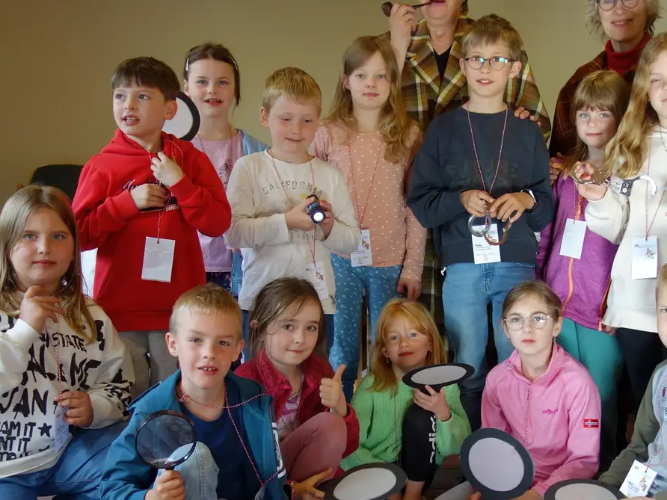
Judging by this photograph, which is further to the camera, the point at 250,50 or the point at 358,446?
the point at 250,50

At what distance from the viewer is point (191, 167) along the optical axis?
2908 mm

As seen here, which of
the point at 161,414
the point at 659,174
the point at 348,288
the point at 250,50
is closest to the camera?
the point at 161,414

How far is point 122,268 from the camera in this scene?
2.82 meters

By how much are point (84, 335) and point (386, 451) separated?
105 centimetres

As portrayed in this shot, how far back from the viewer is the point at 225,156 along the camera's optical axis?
339 cm

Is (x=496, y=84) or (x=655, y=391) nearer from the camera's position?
(x=655, y=391)

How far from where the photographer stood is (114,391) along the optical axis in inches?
101

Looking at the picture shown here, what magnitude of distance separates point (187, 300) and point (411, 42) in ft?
5.41

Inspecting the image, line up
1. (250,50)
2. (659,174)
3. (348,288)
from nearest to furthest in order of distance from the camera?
(659,174)
(348,288)
(250,50)

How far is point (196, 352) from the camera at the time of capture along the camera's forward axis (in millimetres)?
2258

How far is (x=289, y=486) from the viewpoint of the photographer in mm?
2477

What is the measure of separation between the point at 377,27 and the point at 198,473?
537cm

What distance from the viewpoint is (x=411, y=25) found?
337cm

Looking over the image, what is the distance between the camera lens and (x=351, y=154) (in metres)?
3.25

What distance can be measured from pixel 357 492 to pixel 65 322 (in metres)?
1.00

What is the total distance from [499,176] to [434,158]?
247 millimetres

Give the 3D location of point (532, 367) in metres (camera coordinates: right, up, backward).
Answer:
(0.66, -0.39, -2.70)

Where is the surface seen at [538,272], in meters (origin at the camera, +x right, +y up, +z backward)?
(0.80, -0.09, -3.18)

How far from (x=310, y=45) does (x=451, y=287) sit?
4293mm

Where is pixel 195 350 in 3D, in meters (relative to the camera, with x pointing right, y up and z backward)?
(-0.37, -0.27, -2.26)

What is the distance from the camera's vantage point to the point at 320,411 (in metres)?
2.67
